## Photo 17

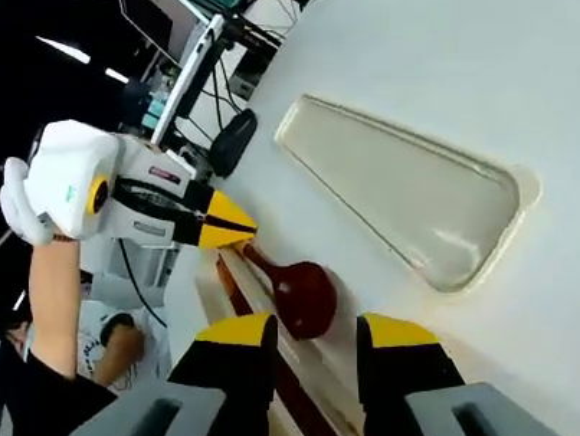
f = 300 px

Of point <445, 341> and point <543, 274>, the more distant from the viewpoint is point <445, 341>.
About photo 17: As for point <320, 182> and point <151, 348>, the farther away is point <151, 348>.
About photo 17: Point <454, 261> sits 10.6 cm from the camera.
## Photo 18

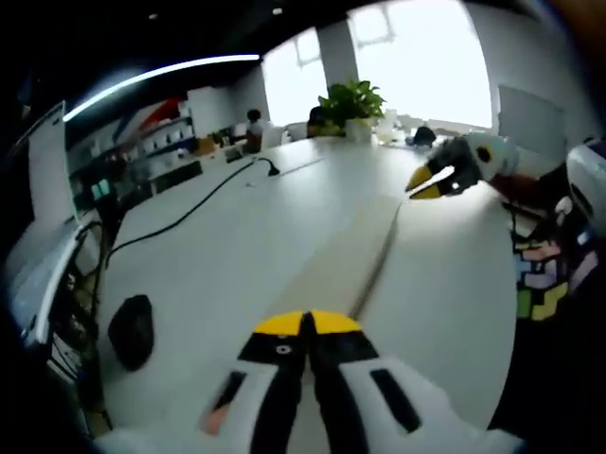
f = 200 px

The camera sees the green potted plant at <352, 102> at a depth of 87.4 cm.
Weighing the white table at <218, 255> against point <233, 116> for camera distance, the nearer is the white table at <218, 255>.
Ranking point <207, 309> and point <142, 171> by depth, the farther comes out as point <142, 171>.
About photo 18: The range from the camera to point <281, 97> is 320.2 cm.
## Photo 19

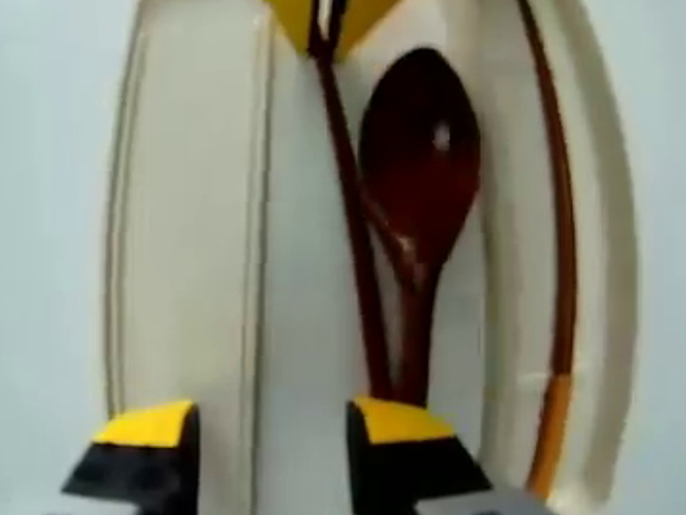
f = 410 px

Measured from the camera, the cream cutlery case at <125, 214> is 12.6 cm away.
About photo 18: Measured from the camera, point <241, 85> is 372.3 cm away.
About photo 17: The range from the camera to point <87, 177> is 15.0 cm.
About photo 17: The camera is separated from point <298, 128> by 27.1 cm.
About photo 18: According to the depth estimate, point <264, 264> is 23.1 cm from the camera.
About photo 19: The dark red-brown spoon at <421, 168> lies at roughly 12.0 cm from the camera.
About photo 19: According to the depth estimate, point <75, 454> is 12.5 cm from the camera.
